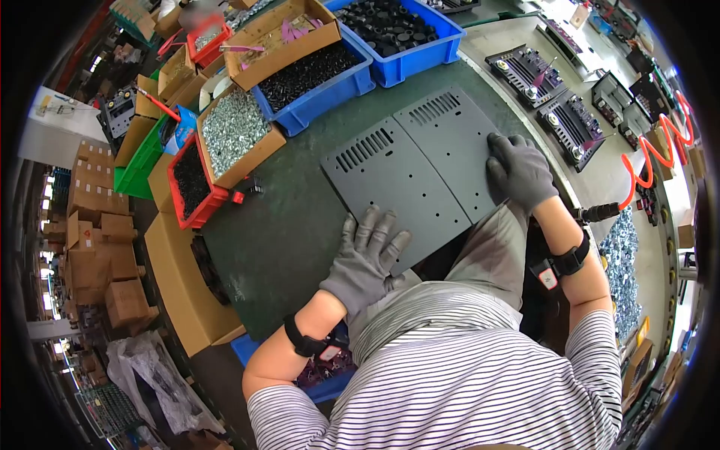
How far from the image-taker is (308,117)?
0.386 metres

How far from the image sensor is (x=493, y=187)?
0.327 meters

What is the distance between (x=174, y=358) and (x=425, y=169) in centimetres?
257.8

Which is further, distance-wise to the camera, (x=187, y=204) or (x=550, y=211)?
(x=187, y=204)

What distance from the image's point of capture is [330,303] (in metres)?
0.312

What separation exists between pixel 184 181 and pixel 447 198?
1.864 ft

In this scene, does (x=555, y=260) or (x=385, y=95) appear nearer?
(x=555, y=260)

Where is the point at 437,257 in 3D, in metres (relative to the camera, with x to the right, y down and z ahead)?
(0.204, 0.068, 0.595)

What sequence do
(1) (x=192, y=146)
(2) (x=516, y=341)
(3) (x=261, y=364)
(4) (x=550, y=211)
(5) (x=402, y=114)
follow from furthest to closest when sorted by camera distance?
1. (1) (x=192, y=146)
2. (5) (x=402, y=114)
3. (3) (x=261, y=364)
4. (4) (x=550, y=211)
5. (2) (x=516, y=341)

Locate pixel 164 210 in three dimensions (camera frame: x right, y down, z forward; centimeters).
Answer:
(-77.7, -8.6, 65.9)

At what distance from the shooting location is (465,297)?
385 millimetres

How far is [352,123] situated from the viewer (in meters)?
0.384

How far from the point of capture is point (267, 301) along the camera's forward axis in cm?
39.9

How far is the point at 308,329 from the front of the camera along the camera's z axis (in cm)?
30.3

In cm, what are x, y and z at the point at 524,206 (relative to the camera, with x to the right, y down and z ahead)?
(23.7, -3.7, 27.3)

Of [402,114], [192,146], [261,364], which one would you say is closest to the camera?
[261,364]

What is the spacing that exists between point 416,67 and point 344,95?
0.158 metres

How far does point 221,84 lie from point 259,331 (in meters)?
0.614

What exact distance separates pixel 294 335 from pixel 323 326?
0.153 feet

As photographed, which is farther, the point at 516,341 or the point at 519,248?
the point at 519,248

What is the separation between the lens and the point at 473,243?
1.711 ft

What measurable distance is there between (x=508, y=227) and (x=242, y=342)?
2.798 feet

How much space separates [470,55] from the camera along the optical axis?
1.208 feet
